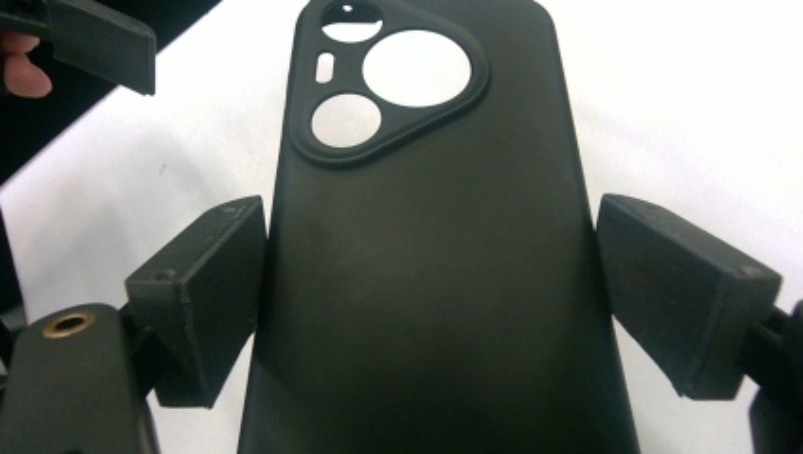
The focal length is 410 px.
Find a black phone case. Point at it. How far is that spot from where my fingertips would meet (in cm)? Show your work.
Where the fingertips would meet: pixel (433, 250), depth: about 11.2 cm
Black phone case: pixel (436, 343), depth: about 7.7 cm
Forward = object depth - fingertip depth = 7.7 - 11.2 = -3.5 cm
Right of the fingertips: about -0.2 cm
Down from the fingertips: about 1.5 cm
Total distance = sqrt(forward^2 + right^2 + down^2) = sqrt((-3.5)^2 + (-0.2)^2 + 1.5^2) = 3.8 cm
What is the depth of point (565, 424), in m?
0.072
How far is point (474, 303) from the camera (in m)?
0.080
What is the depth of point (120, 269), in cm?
26.4
